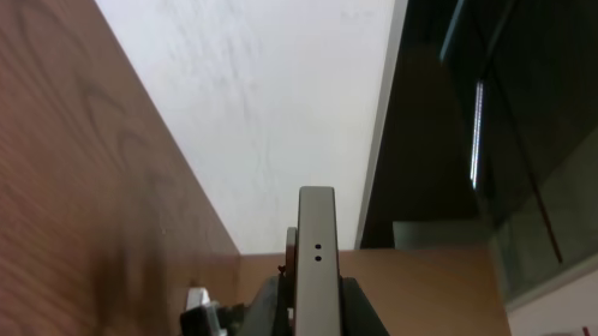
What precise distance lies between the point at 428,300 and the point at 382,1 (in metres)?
0.879

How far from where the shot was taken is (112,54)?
50.4 cm

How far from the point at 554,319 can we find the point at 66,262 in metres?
2.825

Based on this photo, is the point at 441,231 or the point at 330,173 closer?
the point at 330,173

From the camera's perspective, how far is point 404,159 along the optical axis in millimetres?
1264

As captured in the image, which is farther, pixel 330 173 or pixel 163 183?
pixel 330 173

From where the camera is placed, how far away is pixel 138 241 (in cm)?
57.0

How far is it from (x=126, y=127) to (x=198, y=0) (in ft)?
0.652

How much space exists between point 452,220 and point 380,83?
0.815 m

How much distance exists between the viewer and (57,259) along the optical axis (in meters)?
0.396

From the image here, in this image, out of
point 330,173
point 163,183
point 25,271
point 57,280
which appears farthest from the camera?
point 330,173

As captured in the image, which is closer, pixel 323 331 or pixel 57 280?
pixel 323 331

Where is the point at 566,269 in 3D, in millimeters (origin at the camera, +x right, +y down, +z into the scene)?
(1205, 459, 1681)

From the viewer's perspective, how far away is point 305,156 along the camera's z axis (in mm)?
759

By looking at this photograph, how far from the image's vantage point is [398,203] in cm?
123.2

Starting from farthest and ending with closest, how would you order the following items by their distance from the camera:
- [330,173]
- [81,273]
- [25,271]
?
1. [330,173]
2. [81,273]
3. [25,271]

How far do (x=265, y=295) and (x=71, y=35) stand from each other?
446 millimetres

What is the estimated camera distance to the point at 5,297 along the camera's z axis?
0.335 meters

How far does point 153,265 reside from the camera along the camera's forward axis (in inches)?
24.37

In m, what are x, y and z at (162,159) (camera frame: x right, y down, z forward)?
(-0.225, -0.015, 0.661)

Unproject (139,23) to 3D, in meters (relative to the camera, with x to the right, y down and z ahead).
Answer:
(-0.198, -0.181, 0.494)

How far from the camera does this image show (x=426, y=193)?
4.125ft

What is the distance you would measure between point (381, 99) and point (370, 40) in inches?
4.75
